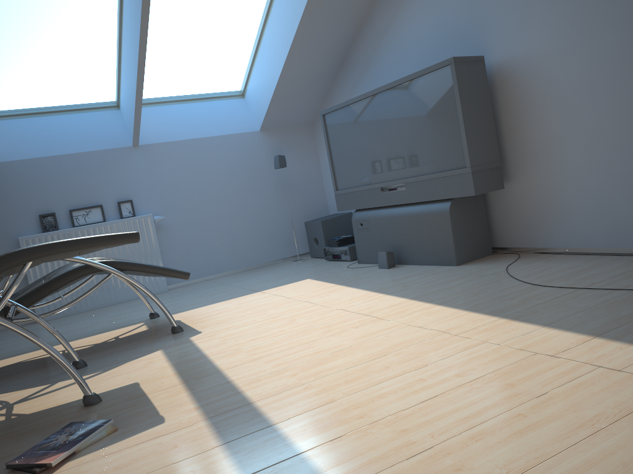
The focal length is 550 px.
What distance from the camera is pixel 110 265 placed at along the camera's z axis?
11.0ft

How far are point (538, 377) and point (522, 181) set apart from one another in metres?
2.42

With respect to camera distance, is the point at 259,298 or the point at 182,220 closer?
the point at 259,298

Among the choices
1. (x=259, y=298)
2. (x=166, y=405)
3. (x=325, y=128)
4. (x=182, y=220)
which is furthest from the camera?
(x=182, y=220)

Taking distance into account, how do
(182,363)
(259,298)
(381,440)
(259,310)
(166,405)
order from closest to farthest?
1. (381,440)
2. (166,405)
3. (182,363)
4. (259,310)
5. (259,298)

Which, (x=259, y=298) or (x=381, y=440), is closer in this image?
(x=381, y=440)

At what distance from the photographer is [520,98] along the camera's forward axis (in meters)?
3.78

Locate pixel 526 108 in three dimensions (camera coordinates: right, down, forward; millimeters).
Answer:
(1439, -877, 3748)

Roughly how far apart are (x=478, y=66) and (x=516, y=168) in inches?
30.5

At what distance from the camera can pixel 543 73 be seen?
11.8 ft

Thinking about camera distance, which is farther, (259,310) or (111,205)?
(111,205)

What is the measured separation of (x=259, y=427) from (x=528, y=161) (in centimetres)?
287

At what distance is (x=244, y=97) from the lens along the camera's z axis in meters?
6.32

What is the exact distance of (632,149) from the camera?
3165mm

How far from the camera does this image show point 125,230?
210 inches

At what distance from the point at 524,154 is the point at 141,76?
3.19m

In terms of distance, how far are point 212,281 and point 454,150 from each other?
2.92 metres

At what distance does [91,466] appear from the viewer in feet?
5.65

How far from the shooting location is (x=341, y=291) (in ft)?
12.6

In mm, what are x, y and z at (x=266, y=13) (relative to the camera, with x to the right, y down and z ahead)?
(-492, -2187, 5350)

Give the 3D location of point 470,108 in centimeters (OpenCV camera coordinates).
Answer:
(106, -89, 377)

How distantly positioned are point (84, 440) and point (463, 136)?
2.95 metres

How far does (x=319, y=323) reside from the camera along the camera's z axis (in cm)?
303
